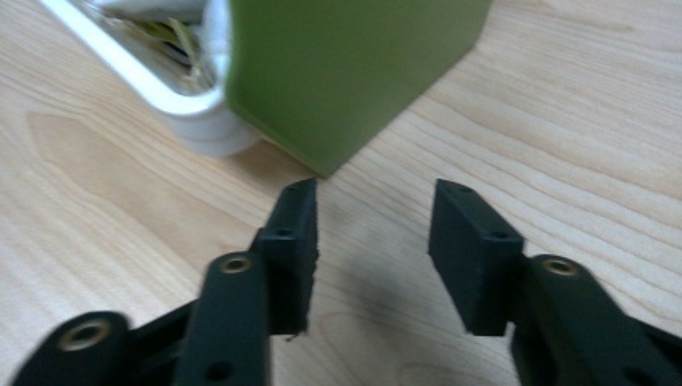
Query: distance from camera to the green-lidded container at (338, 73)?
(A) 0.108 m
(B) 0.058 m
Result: (A) 0.108 m
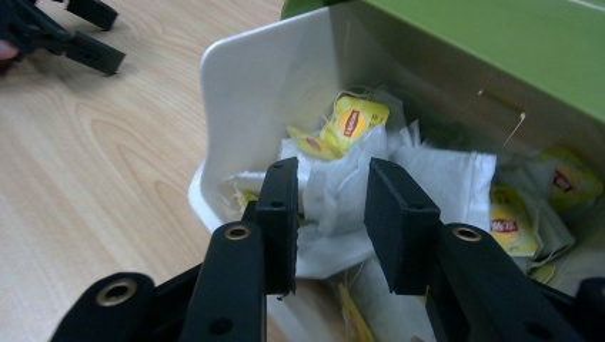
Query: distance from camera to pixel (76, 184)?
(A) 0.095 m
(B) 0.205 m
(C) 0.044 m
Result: (B) 0.205 m
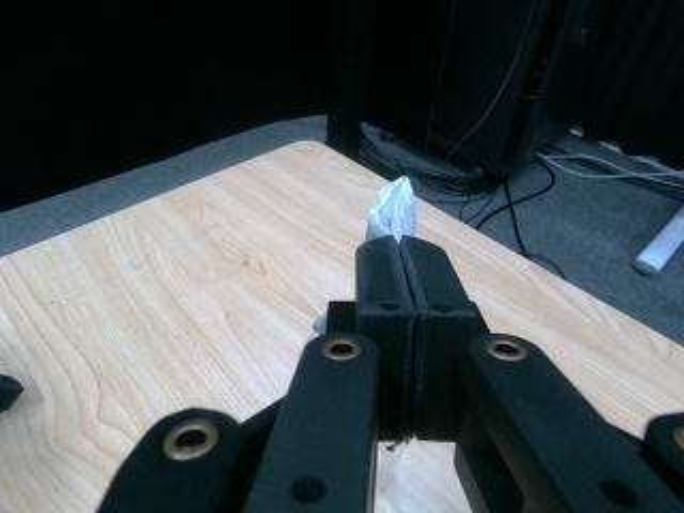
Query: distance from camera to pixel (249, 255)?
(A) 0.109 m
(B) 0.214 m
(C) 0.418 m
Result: (C) 0.418 m
